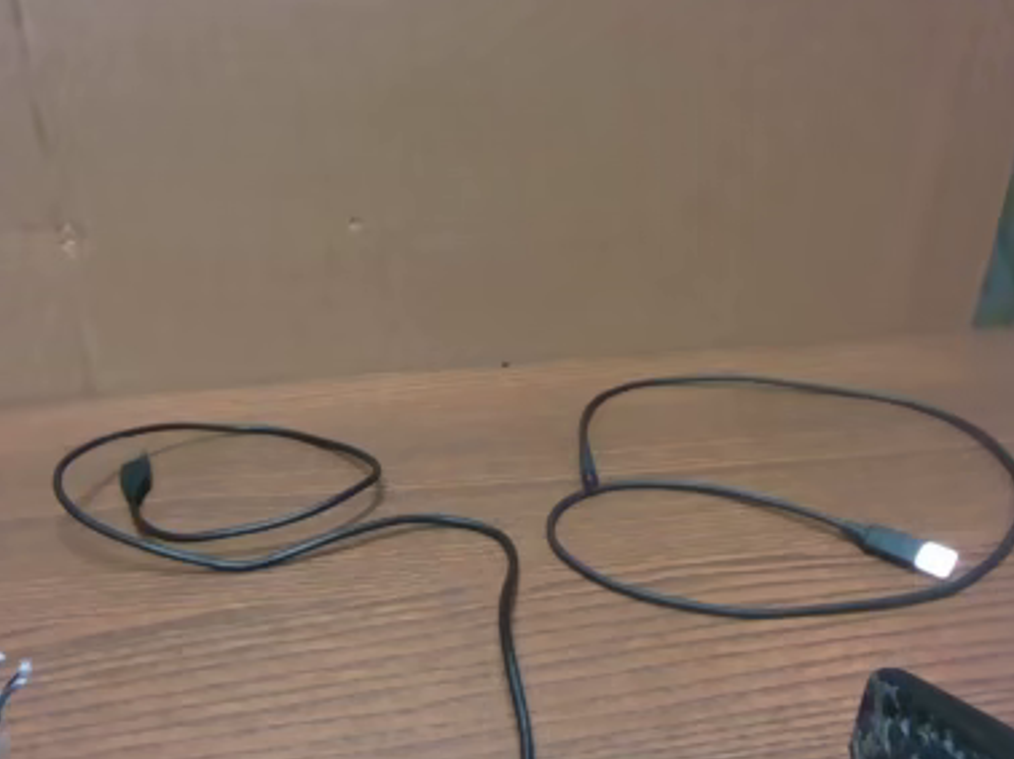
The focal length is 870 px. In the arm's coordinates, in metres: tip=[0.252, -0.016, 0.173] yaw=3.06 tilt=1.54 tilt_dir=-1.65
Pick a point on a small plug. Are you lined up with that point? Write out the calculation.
Small plug: pixel (918, 556)
Going straight down, the gripper lands: below the image
Gap right in the image ~ 0.218 m
Gap up in the image ~ 0.265 m
Image right, in the arm's axes = (cos(yaw), sin(yaw)) = (cos(3.06), sin(3.06)) = (-0.997, 0.082)
Image up, in the arm's axes = (-sin(yaw), cos(yaw)) = (-0.082, -0.997)
Move = gap right * image right + gap up * image up = 0.218 * (-0.997, 0.082) + 0.265 * (-0.082, -0.997) = (-0.239, -0.246) m
New position = tip + move = (0.252, -0.016) + (-0.239, -0.246) = (0.013, -0.262) m
Length of the move = sqrt((-0.239)**2 + (-0.246)**2) = 0.343 m
Lined up (within 0.02 m)? 0.343 >= 0.02, so no
